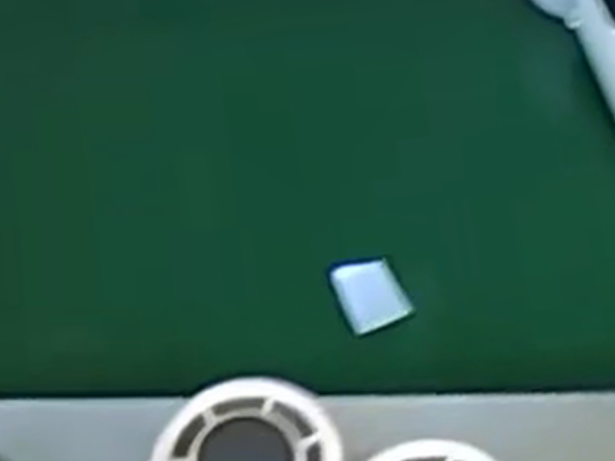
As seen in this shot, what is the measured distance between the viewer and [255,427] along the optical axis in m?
0.423

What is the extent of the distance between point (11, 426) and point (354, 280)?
137 mm

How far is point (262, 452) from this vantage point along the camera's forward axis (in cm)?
42.0

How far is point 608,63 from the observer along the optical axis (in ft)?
1.974

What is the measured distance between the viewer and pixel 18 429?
19.24 inches

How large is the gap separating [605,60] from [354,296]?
16.1cm

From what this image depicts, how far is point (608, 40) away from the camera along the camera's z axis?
603 mm

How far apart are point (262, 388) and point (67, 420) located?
9.4 cm

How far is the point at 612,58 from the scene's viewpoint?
600 mm

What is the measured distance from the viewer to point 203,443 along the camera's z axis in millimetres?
420

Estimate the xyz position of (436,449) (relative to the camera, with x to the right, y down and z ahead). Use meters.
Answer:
(0.038, 0.064, 0.414)

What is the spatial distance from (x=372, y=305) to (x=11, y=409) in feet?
0.442

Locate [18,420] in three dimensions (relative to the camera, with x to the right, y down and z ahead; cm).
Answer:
(-9.7, 6.4, 49.4)

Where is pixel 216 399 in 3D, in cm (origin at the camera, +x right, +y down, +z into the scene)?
(-2.7, 5.0, 43.1)

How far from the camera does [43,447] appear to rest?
1.584ft

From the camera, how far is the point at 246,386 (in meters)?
0.432
